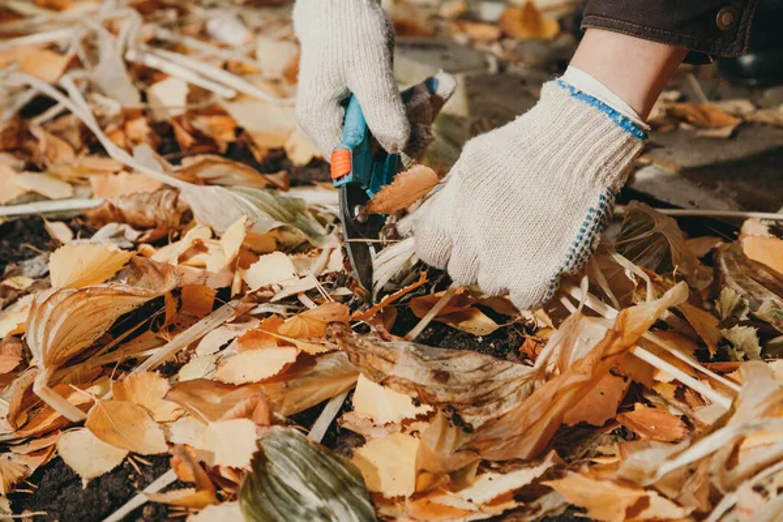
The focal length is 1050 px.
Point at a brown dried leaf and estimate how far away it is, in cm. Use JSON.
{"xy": [567, 386], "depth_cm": 59.9}
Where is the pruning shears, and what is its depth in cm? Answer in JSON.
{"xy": [363, 185], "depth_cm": 69.7}
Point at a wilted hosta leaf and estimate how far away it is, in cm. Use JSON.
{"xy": [439, 373], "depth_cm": 62.5}
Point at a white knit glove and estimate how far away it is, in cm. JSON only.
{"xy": [530, 196], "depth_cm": 65.9}
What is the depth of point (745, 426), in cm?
57.5
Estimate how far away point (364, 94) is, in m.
0.707
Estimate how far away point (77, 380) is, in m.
0.680
